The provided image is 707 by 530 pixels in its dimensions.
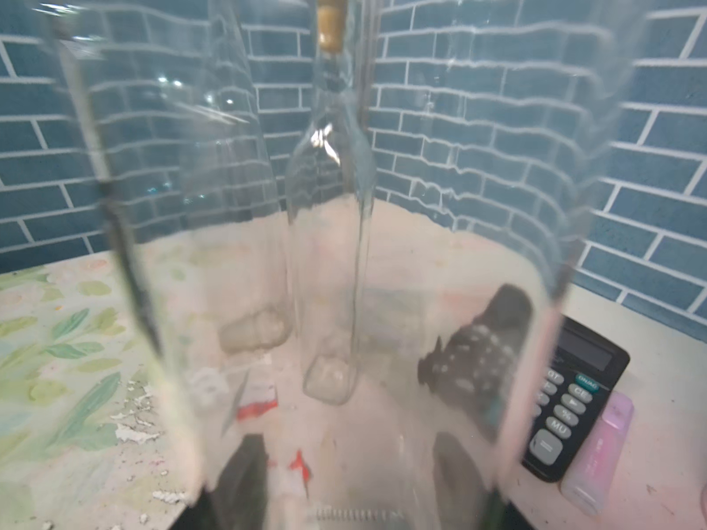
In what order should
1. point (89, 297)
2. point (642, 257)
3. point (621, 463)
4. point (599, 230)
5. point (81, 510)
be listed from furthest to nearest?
point (599, 230), point (642, 257), point (89, 297), point (621, 463), point (81, 510)

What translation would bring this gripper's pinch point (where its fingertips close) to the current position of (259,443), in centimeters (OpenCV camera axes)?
(-5.8, 5.7, 9.8)

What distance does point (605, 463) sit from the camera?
22.8cm

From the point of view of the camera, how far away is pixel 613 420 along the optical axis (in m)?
0.25

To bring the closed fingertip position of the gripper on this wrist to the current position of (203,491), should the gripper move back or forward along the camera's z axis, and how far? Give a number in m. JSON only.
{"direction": "back", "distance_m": 0.022}

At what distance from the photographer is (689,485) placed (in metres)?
0.23

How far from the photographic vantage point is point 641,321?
0.39 meters

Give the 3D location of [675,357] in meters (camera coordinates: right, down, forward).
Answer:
(0.358, 0.096, 0.346)

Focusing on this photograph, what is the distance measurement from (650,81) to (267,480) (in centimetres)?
55.8

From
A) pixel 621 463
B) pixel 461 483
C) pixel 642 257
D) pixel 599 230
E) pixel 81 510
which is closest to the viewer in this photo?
pixel 461 483

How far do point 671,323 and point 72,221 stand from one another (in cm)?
88.7

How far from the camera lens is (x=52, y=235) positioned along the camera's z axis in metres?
0.45

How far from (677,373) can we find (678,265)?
0.14 m

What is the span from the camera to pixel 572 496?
0.21 meters

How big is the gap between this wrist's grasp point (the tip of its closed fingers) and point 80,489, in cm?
22.9

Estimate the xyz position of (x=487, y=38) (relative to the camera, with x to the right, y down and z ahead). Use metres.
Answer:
(0.195, -0.309, 0.457)

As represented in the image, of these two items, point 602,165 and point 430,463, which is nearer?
point 430,463

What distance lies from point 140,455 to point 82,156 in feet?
1.46

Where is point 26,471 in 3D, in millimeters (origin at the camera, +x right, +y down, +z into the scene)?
(-234, 138, 197)

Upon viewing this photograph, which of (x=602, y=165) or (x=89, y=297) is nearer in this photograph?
(x=89, y=297)

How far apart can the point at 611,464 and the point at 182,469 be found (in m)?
0.32

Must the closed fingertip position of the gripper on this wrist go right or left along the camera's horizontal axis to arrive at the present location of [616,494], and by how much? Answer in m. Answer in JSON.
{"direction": "right", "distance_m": 0.196}

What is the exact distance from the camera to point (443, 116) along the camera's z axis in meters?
0.53

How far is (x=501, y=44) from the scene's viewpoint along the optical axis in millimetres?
437

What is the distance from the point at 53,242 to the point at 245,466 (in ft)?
1.96

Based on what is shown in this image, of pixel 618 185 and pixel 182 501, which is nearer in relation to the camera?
pixel 182 501

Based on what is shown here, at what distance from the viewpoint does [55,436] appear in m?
0.22
